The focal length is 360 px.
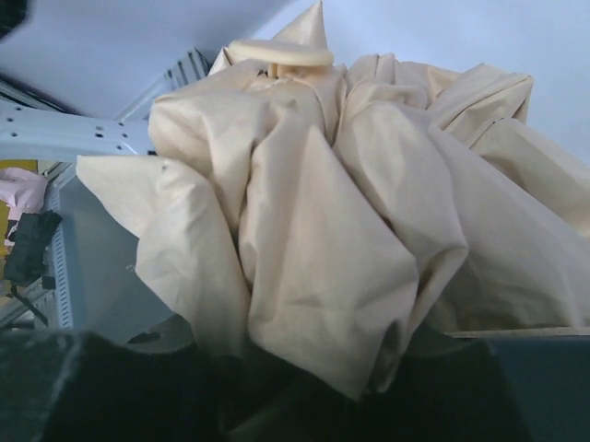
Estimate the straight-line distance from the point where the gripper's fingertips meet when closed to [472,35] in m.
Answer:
0.482

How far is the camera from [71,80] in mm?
695

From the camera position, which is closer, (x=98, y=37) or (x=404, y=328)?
(x=404, y=328)

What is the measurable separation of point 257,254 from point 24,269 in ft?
2.938

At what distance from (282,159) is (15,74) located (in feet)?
2.629

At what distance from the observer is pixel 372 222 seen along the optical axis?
7.4 cm

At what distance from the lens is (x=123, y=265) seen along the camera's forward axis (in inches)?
26.82

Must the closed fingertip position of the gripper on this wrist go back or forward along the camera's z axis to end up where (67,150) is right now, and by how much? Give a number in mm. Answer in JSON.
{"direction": "forward", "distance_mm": 284}

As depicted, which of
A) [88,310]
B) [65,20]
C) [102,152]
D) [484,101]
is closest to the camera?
[484,101]

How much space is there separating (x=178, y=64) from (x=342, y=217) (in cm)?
79.1

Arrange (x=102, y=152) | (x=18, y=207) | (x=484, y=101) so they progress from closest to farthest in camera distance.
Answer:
(x=484, y=101), (x=102, y=152), (x=18, y=207)

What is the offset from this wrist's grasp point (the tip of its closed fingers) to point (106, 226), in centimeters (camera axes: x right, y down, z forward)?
(-38.8, -1.6, 58.5)

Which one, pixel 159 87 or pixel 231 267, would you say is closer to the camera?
pixel 231 267

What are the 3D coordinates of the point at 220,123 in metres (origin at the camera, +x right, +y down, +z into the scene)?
(-0.018, -0.024, 0.084)

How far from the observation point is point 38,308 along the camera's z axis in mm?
765

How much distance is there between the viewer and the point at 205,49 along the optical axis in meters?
0.745

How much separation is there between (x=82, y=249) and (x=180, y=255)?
2.620 ft

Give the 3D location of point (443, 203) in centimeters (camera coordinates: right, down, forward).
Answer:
(3.3, -0.5, 8.0)

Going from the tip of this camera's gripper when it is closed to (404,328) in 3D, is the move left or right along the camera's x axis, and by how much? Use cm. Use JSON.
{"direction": "right", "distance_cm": 2.3}

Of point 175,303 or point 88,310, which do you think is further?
point 88,310

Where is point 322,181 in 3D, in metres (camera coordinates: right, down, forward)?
(0.006, -0.010, 0.078)

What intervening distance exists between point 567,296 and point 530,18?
1.634 ft

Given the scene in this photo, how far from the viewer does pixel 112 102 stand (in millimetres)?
771

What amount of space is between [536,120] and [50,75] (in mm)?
801

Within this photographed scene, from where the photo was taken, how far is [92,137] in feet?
1.444

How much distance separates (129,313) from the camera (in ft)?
2.113

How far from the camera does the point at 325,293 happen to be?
7.0 centimetres
